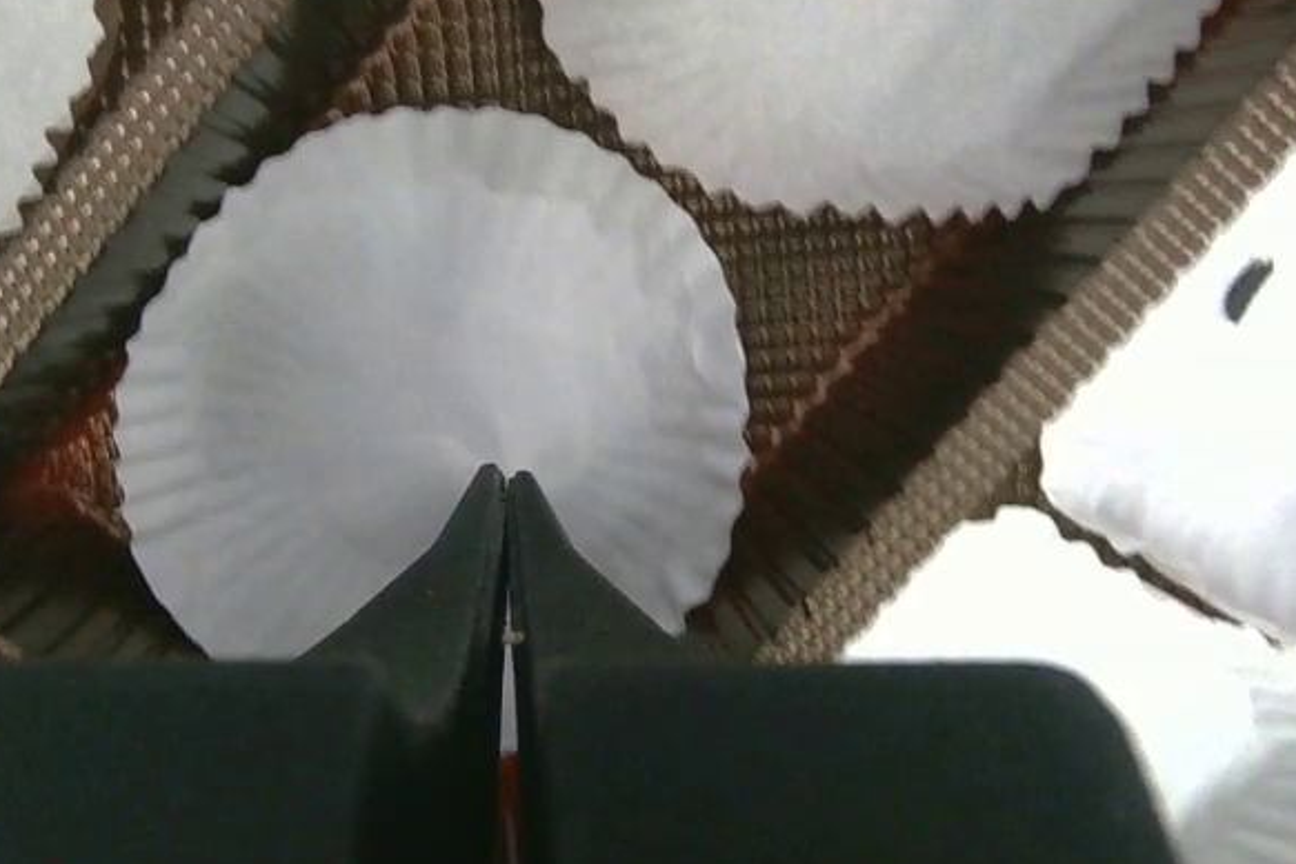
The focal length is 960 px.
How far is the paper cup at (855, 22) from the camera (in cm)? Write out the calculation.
Physical size: about 10.8 cm
Endpoints: (545, 22), (1199, 22)
Size in the image = 1199 - 545 = 654 px
Distance from the camera = focal length * physical size / size in the image = 960 * 10.8 / 654 = 15.9 cm
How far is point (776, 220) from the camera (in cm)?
15.8
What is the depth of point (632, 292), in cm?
15.1
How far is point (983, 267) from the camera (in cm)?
15.9
